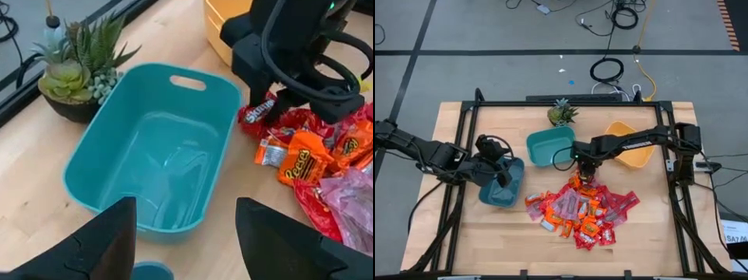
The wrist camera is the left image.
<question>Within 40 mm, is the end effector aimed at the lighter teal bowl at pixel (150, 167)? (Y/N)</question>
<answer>N.</answer>
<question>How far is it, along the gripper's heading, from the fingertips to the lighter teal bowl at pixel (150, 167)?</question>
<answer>About 26.6 cm along the axis.</answer>
